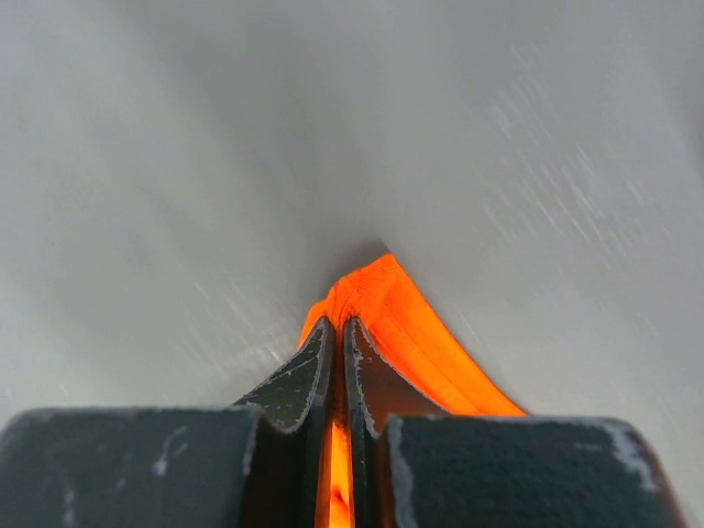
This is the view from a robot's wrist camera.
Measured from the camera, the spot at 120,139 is 6 in away.
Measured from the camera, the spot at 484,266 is 6 in away.
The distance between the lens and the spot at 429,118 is 5 in.
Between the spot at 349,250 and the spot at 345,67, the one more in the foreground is the spot at 345,67.
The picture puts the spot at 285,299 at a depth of 6 in.
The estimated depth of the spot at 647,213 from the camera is 5 in.
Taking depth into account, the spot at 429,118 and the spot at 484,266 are 2 in apart.
